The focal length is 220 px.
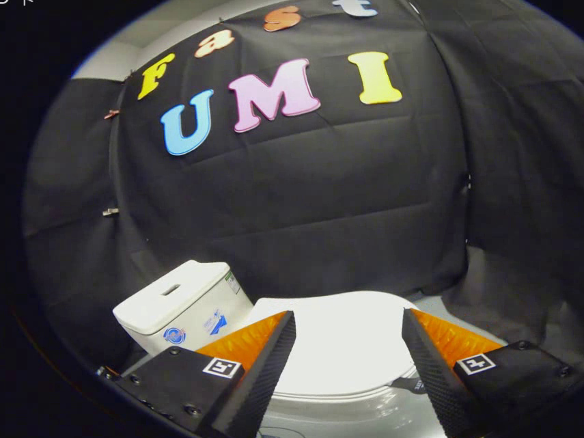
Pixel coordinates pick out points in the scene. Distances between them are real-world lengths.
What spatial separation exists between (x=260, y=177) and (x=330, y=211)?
13.19 inches

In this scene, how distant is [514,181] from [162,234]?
1.629 metres

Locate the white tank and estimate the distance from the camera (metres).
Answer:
(180, 304), 0.408 metres

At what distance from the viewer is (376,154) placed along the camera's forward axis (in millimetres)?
768

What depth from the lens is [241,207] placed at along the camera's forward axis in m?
0.960

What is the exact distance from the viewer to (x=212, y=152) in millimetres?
918

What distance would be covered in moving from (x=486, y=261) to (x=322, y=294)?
81.2cm

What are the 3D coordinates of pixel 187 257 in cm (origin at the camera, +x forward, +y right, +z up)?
(111.8, -60.3, -23.8)

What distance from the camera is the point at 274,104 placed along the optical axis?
806 mm

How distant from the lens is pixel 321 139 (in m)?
0.801

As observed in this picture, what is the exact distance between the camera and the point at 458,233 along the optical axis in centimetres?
82.0

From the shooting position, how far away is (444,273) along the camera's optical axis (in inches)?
35.77

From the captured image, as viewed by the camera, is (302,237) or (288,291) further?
(288,291)

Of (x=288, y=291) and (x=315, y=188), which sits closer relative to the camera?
(x=315, y=188)

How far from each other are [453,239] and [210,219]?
1.174 metres

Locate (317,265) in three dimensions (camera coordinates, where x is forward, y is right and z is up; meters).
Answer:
(0.969, 0.110, -0.240)

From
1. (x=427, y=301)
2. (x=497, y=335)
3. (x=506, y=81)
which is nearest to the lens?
(x=506, y=81)

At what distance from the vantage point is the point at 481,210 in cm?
63.6
